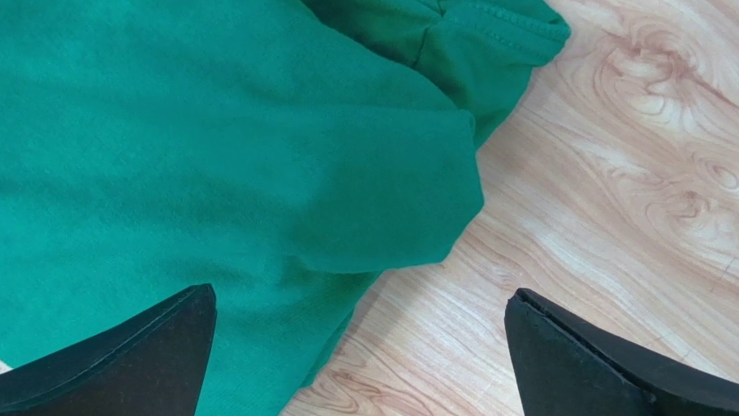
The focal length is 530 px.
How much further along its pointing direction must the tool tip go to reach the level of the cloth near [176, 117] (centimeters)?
5.5 cm
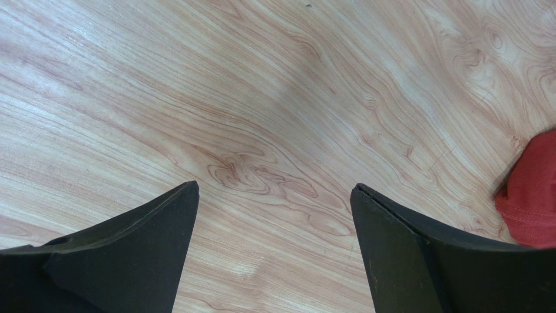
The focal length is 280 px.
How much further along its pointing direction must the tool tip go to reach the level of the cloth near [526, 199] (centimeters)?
3.4 cm
